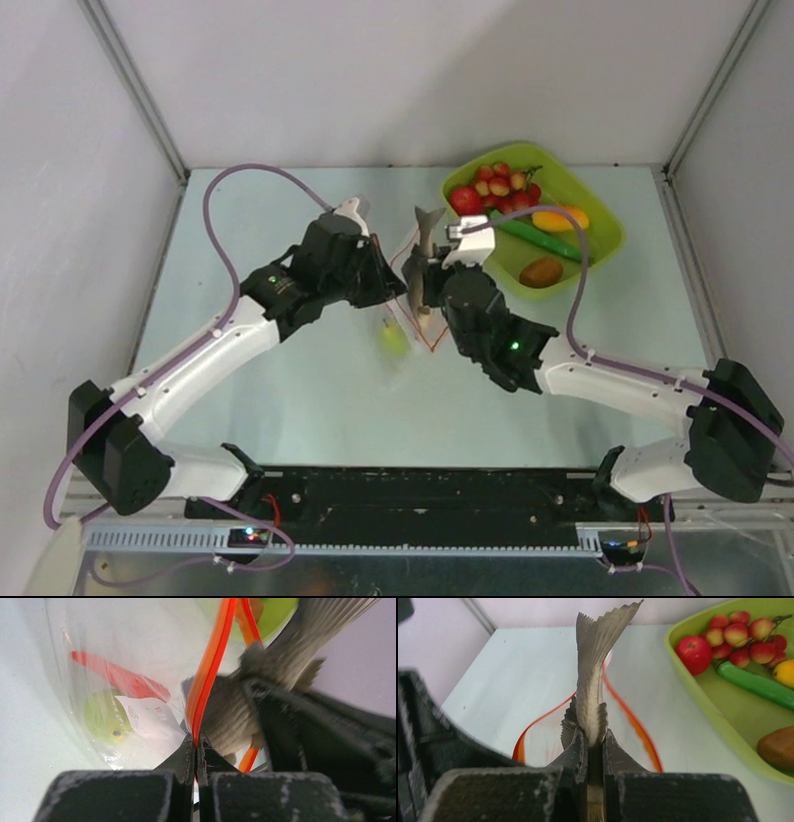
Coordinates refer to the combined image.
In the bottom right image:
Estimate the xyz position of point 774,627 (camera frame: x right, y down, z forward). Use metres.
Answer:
(0.356, -0.168, 0.400)

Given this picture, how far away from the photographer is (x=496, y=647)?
2.199ft

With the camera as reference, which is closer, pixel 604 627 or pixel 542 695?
pixel 604 627

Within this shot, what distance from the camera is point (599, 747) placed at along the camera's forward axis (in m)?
0.11

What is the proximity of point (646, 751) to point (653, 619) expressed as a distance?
0.38 m

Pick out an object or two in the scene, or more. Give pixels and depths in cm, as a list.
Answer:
- grey fish (591, 682): 11.6 cm

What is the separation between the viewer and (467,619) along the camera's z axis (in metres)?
0.66

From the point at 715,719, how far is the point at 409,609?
1.197ft

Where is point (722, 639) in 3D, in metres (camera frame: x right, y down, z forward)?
(0.242, -0.140, 0.388)

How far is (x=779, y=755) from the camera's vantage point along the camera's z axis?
11.11 inches

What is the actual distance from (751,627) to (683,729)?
228 millimetres

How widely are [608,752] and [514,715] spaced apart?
1.468 ft

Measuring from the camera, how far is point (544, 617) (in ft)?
2.10

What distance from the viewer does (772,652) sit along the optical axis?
0.36m

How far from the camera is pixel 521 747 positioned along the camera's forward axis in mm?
440

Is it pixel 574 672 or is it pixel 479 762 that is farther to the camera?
pixel 574 672

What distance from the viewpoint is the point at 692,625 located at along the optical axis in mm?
422

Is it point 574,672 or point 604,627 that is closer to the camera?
point 604,627
